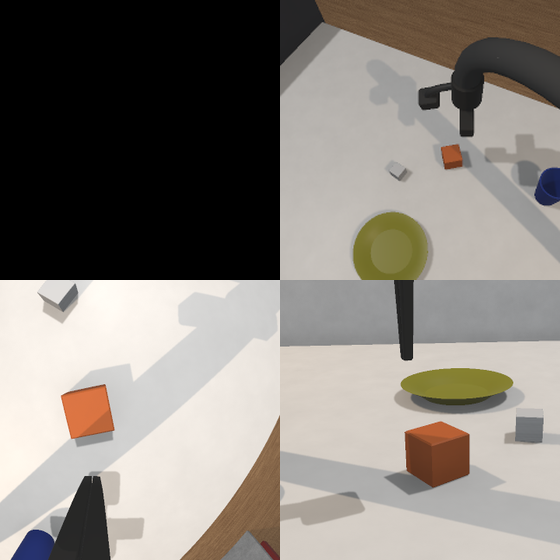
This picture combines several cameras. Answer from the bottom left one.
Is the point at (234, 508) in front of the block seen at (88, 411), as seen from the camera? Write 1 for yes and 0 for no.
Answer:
0
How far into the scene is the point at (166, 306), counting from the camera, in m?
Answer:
0.234 m
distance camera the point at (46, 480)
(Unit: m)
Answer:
0.255 m
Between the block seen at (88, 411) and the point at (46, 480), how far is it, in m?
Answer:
0.131 m
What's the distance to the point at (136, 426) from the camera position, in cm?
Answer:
26.0 cm
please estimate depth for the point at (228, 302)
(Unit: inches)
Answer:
9.7 in
